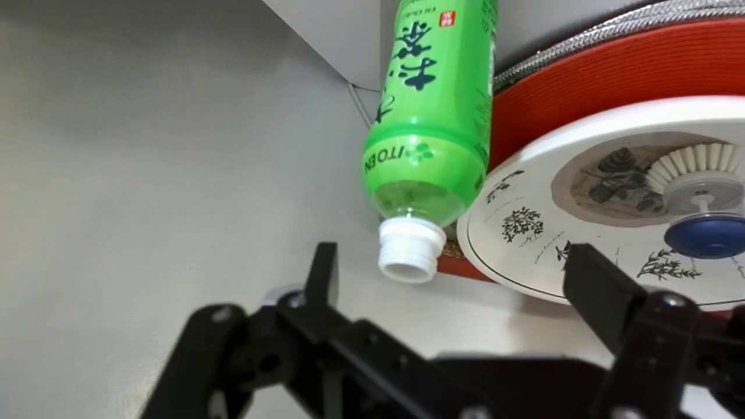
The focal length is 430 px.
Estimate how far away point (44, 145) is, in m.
0.733
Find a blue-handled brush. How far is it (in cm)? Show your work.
Position in the image: (705, 233)
Edge pixels: (695, 145), (695, 258)
Apparent span = 258 - 145 = 113 px
Actual span ~ 9.0 cm
Distance from the camera = focal length * actual span / apparent span = 430 * 9.0 / 113 = 34.2 cm
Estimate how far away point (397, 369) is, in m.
0.083
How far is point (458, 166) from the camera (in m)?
0.217
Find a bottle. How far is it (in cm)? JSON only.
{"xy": [430, 105], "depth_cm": 22.5}
